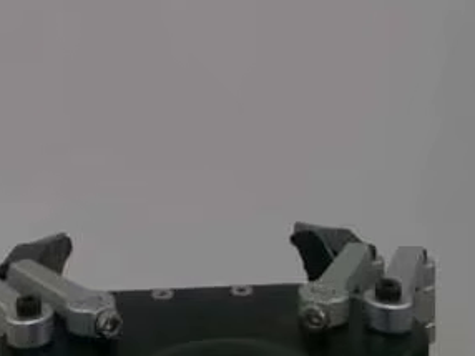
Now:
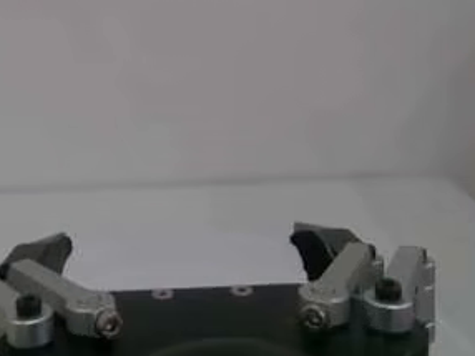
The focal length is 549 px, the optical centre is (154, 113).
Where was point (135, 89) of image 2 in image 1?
[217, 276]
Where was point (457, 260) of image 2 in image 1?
out of view
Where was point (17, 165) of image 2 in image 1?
hidden
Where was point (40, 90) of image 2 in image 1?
[118, 275]
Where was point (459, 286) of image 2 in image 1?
out of view
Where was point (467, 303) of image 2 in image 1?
out of view
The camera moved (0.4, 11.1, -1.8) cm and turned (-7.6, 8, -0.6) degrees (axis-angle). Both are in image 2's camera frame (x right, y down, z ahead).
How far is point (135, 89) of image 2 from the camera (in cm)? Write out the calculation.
Same point in image 1: (217, 276)
Lens distortion: small
Without the rotation = (217, 276) rotated by (7.6, -8, 0.6) degrees = (138, 199)
Parallax in y = 199 − 89 = 110 px
Pixels from centre = 199 − 113 = 86 px
Depth = (focal length × move down − pixels from centre × move ahead) / parallax = (549 × 11.1 − 86 × (-1.8)) / 110 = (6093.9 − (-154.8)) / 110 = 6248.7 / 110 = 56.8 cm
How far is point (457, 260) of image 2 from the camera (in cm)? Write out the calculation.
Same point in image 1: out of view, so can't triangulate
Depth ≈ 40.6 cm
